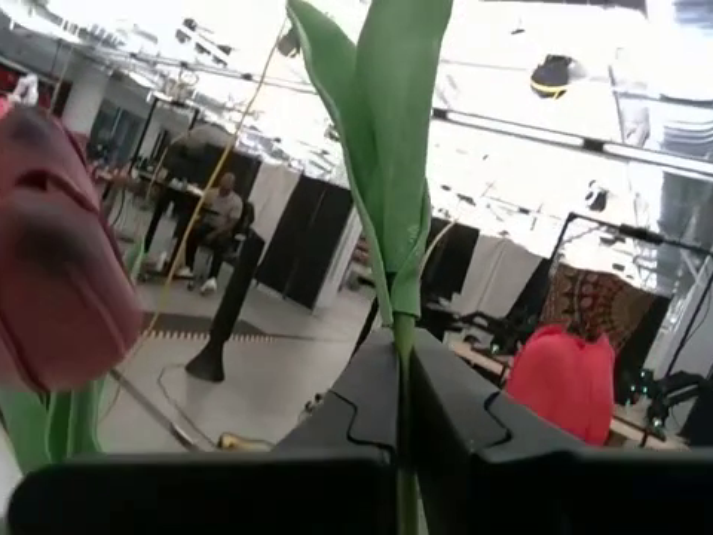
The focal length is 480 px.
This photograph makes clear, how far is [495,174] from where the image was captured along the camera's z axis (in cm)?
477.6

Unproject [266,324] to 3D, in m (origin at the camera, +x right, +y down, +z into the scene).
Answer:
(-0.912, 0.581, 4.881)

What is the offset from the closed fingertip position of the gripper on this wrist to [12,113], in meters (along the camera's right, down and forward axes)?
(-0.118, -0.067, 0.039)

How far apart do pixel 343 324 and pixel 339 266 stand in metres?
0.756

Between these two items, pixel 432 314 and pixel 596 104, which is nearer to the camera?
pixel 432 314

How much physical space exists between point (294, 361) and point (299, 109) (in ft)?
9.569

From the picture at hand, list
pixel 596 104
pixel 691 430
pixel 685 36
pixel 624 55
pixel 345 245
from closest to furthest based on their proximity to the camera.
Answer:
pixel 685 36, pixel 624 55, pixel 596 104, pixel 691 430, pixel 345 245

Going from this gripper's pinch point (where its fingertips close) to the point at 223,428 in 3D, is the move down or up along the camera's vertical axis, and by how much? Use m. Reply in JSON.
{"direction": "down", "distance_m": 0.853}

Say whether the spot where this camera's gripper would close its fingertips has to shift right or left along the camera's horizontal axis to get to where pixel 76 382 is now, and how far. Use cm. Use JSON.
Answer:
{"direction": "left", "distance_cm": 6.8}

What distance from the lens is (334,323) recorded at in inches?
237.44

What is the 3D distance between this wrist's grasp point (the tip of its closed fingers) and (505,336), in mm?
3151

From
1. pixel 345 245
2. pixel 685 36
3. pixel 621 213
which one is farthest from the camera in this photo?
pixel 345 245

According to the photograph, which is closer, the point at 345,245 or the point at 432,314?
the point at 432,314

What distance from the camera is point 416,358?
8.8 cm

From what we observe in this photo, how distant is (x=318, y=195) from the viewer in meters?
6.067

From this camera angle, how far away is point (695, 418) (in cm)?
416.1

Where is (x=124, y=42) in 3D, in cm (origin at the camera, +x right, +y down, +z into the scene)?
(-244.6, -236.6, 500.8)

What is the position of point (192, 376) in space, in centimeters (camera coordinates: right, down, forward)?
(-104.7, 69.6, 305.2)

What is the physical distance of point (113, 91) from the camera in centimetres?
508.7

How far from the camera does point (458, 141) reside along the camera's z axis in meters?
4.754

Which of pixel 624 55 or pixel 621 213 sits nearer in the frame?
pixel 624 55

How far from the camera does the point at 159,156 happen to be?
16.833ft

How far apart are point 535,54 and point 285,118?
9.333 ft

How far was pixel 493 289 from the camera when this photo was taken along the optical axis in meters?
4.860

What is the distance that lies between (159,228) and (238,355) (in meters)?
2.147

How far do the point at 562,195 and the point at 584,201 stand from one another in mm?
230

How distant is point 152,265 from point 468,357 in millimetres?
3680
